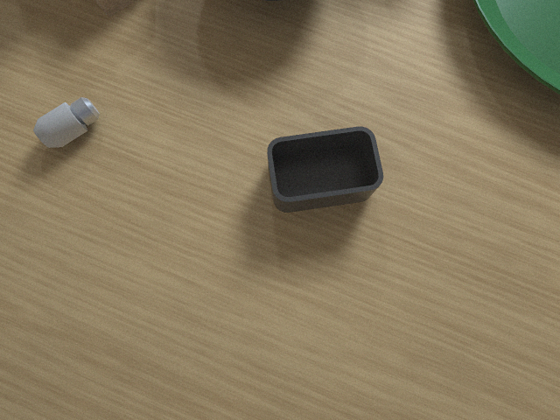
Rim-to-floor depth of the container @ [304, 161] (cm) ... 2.8 centimetres
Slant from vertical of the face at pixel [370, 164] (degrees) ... 0 deg
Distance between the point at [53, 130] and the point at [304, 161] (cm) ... 17.5 centimetres
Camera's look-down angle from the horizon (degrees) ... 77 deg
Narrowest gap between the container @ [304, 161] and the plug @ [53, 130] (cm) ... 12.7 centimetres
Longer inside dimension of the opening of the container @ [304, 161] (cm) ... 6.6 centimetres
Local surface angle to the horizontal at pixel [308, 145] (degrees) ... 90 deg
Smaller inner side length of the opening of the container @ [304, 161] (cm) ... 3.8 centimetres
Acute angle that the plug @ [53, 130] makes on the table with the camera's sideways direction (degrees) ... 37 deg
